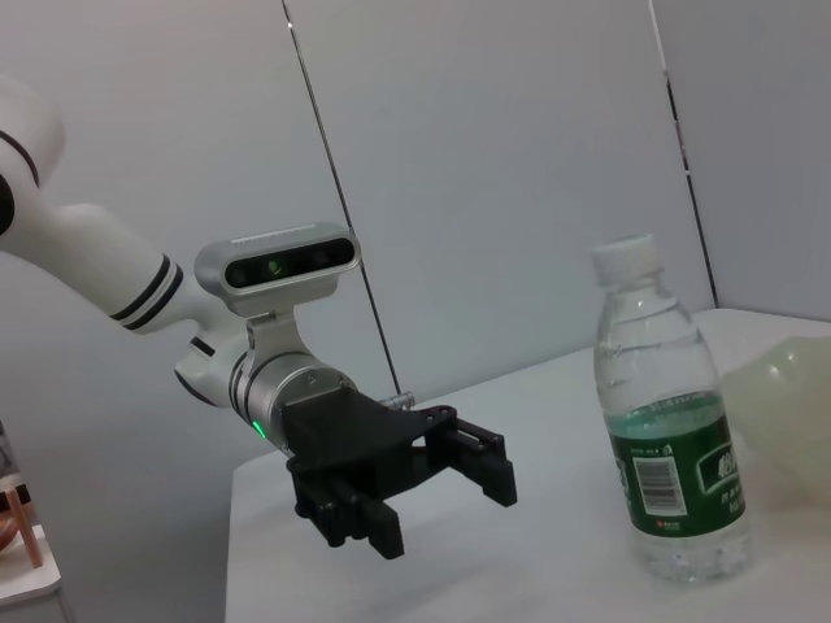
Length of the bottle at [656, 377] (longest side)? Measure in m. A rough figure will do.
0.17
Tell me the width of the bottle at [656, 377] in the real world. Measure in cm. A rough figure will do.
6
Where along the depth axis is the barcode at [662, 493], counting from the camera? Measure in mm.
392
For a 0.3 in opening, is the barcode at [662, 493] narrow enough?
no
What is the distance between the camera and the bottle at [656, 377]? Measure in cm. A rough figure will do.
39
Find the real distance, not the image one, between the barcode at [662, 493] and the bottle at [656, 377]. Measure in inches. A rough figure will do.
2
